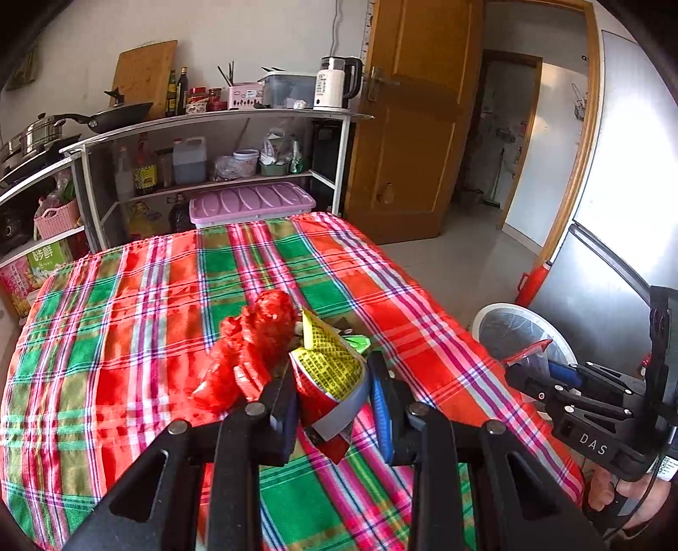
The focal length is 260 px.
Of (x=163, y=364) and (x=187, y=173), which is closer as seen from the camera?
(x=163, y=364)

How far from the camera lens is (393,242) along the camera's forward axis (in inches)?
59.79

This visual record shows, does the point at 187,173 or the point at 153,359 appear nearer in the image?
the point at 153,359

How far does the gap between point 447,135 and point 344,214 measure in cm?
78.0

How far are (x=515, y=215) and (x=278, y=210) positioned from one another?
2.27 meters

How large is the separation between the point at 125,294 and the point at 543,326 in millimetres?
670

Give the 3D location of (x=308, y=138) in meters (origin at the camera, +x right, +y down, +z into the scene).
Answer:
(-0.139, -0.804, 1.199)

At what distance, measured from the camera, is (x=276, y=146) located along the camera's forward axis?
101.9cm

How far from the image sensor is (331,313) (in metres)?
0.28

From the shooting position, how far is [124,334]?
206 millimetres

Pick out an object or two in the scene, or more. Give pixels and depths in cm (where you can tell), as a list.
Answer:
- red plastic bag (250,347): 17.4 cm
- grey fridge (627,212)
- wooden door (414,127): 108.9 cm
- pink storage box (250,203): 98.7 cm

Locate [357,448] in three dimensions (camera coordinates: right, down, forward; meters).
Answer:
(0.017, 0.115, 0.167)

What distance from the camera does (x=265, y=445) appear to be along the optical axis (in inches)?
2.55

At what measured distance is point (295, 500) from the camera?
0.13 m

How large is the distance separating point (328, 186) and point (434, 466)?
3.914 ft

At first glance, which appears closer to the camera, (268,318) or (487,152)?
(268,318)

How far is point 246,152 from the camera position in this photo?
1.05m

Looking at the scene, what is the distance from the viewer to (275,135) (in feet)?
3.04
